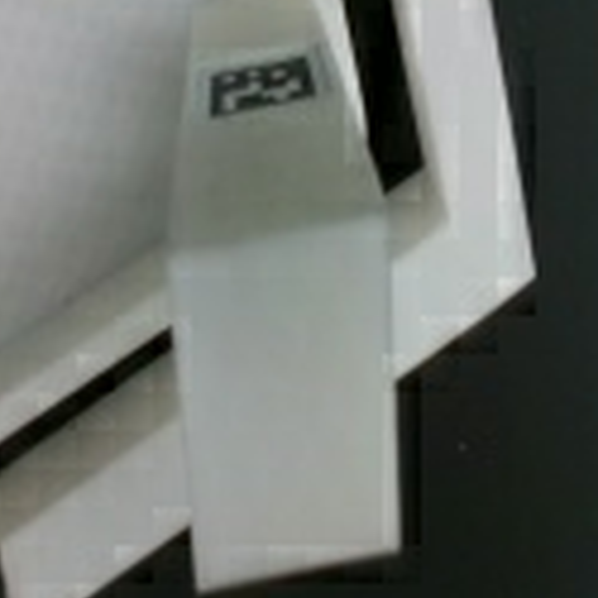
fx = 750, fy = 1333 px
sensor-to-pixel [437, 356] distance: 25.6cm
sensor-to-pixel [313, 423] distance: 10.9cm
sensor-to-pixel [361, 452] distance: 11.1cm
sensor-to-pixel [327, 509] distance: 11.3cm
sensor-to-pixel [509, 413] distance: 26.4cm
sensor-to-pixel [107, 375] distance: 23.7cm
